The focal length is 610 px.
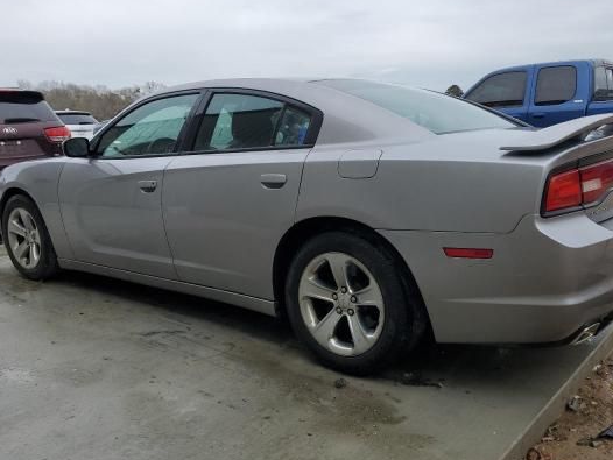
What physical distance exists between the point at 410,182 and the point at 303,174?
577 mm

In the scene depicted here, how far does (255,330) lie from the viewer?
3.61 m

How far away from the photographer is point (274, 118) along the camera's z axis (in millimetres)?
3214

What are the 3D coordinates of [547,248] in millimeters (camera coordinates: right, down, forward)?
(910, 70, 2276)

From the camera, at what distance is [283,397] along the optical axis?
274cm

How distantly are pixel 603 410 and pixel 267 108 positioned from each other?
86.4 inches

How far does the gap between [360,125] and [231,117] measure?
35.5 inches

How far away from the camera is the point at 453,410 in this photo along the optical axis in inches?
101

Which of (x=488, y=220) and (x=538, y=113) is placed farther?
(x=538, y=113)

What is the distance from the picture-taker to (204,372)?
9.97 ft

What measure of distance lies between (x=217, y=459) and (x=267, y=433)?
0.24 metres

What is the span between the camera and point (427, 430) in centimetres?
242

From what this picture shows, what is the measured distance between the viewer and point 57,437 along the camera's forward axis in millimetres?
2466

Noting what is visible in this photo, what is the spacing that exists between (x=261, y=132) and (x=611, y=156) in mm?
1704

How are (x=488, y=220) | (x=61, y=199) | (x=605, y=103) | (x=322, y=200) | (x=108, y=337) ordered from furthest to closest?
(x=605, y=103)
(x=61, y=199)
(x=108, y=337)
(x=322, y=200)
(x=488, y=220)

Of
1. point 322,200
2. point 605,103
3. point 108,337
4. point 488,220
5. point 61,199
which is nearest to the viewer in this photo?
point 488,220

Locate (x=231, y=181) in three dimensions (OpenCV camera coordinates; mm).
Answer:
(-396, -258, 3204)

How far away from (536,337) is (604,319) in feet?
1.31

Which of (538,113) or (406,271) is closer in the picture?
(406,271)

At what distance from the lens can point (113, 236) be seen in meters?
3.99

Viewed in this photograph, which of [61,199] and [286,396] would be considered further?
[61,199]

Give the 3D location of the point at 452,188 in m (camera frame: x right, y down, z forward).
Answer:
(0.59, -0.17, 2.44)

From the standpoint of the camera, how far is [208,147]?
3467 millimetres
